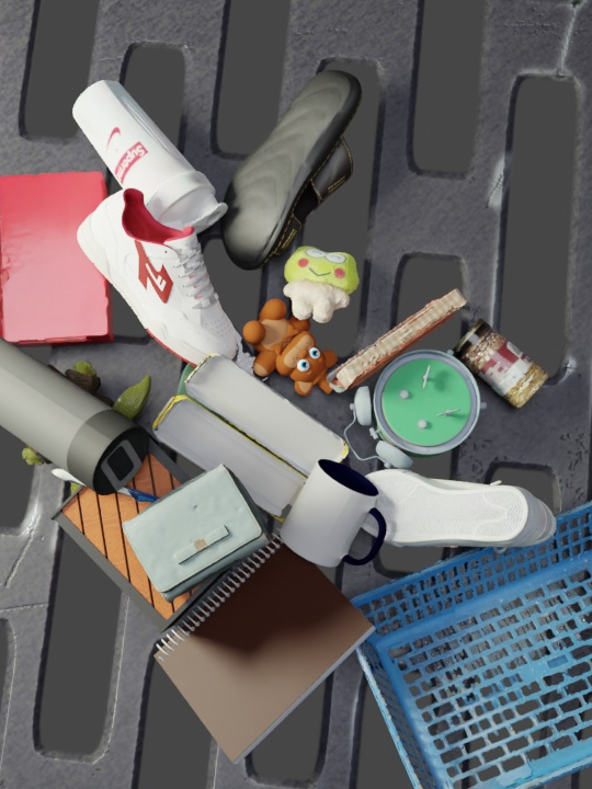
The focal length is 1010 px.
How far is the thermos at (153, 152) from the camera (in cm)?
123.8
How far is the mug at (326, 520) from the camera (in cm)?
114.2
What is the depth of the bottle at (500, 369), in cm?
119.5
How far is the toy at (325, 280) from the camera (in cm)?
121.2
